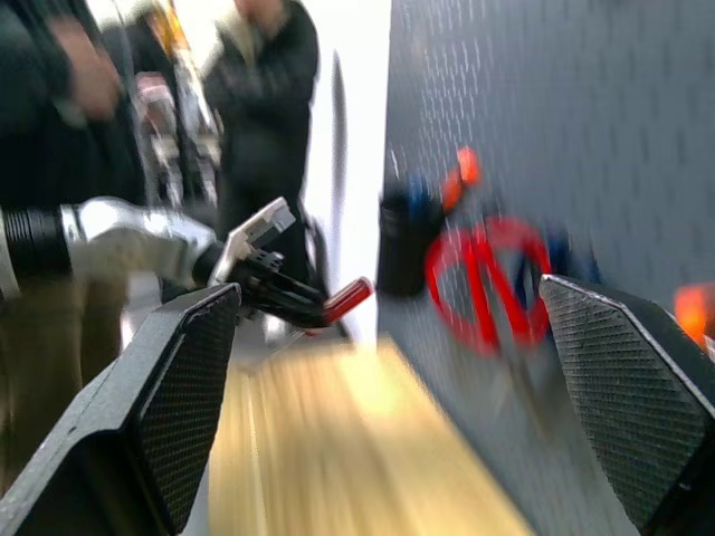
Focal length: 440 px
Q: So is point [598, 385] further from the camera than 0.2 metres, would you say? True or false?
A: false
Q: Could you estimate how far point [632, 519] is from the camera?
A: roughly 7.5 centimetres
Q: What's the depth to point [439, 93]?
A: roughly 50.8 centimetres
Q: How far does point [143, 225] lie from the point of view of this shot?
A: roughly 41.9 centimetres
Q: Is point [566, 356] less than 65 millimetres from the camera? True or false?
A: false
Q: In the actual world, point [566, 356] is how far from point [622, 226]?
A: roughly 23.9 centimetres
